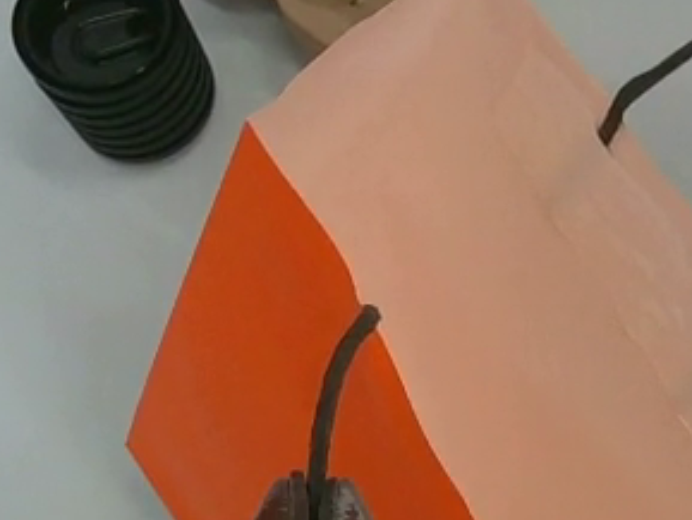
(1) depth from camera for the spot at pixel [264, 80]
Measure in inches. Round it.
Solution: Roughly 23 inches.
(2) What distance separates the spot at pixel [233, 22] from the camera, in inches? Round it.
Solution: About 24 inches.
(3) Along the viewing direction, how far away is the spot at pixel [147, 142], in inches? Round it.
Solution: Estimated at 22 inches.
(4) Estimate, in the real 3D scene, the distance from the spot at pixel [166, 212] to the spot at pixel [13, 442]. Measure in inches. Round it.
Solution: Roughly 6 inches in a straight line.
